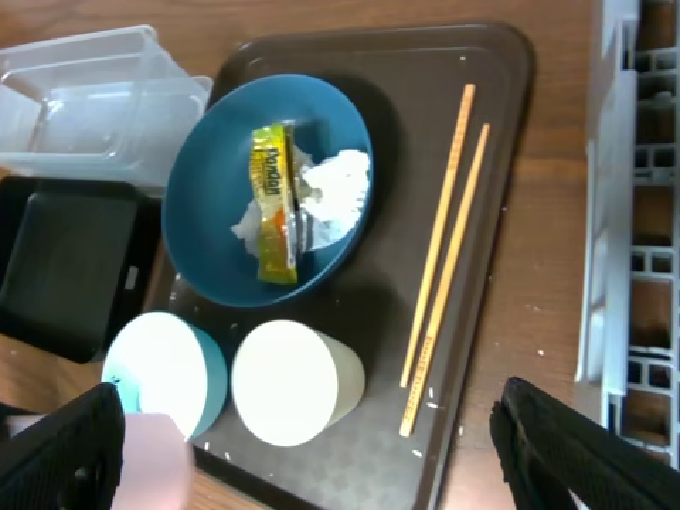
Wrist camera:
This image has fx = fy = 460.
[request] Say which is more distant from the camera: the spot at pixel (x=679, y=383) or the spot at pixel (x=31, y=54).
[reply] spot at pixel (x=31, y=54)
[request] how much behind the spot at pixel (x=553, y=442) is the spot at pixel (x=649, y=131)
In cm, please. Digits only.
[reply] 22.9
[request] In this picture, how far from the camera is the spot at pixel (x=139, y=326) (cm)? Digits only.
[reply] 39.1
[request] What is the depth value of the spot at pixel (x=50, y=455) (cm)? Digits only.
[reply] 6.9
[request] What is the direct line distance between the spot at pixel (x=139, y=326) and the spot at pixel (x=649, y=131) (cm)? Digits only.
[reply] 40.9
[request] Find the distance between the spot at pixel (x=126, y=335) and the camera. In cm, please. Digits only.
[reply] 39.5
